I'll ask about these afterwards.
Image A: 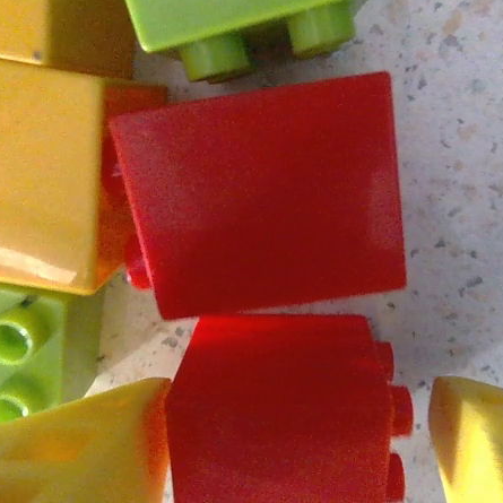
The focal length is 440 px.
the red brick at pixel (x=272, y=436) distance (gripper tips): 0.02 m
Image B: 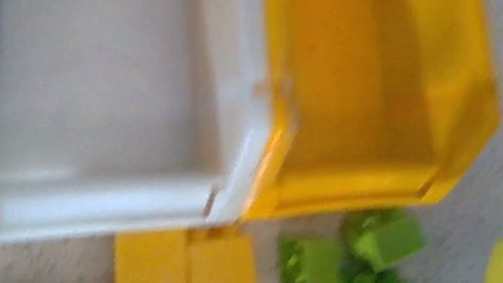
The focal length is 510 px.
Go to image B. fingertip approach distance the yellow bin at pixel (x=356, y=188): 0.14 m
